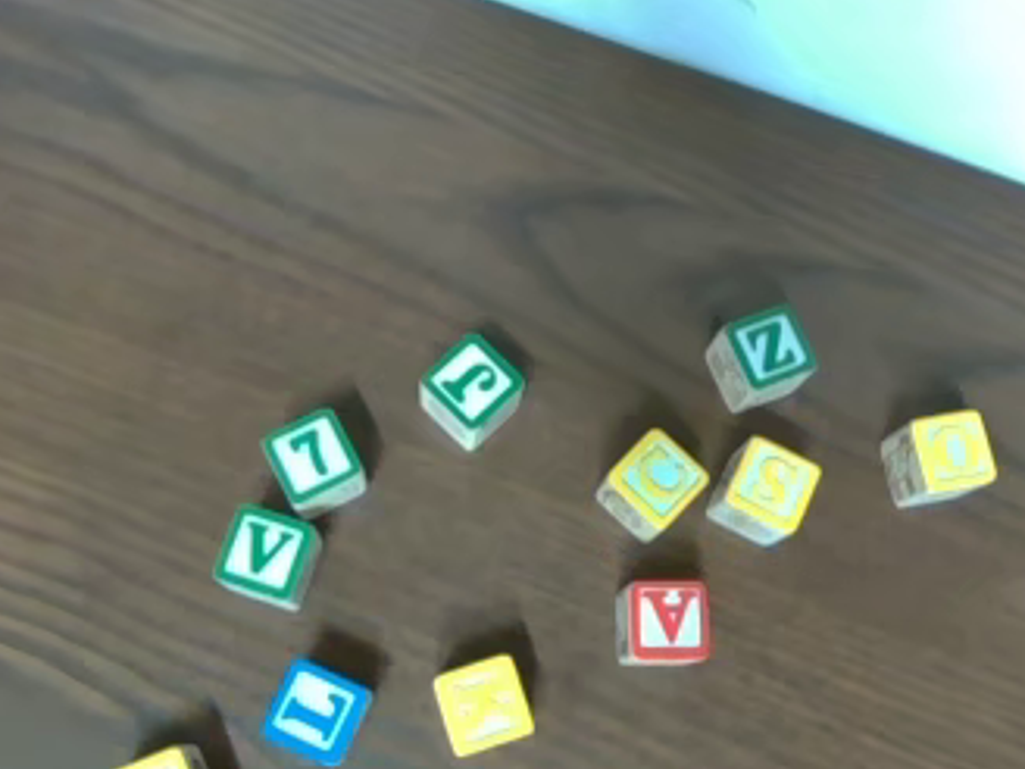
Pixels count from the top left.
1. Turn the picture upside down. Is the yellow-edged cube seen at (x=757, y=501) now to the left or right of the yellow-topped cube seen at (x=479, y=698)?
left
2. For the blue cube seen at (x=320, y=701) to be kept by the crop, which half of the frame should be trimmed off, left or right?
right
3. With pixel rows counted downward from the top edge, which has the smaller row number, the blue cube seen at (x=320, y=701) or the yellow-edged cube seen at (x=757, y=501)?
the yellow-edged cube
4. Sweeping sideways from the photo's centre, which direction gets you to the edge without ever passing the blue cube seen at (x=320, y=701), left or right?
right
